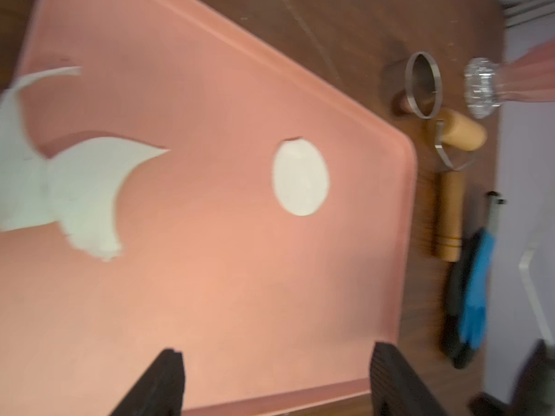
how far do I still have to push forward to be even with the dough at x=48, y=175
9.0 centimeters

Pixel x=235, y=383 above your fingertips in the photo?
No

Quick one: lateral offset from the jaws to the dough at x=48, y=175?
Left by 11.7 centimeters

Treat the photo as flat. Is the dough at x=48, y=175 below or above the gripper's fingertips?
Above

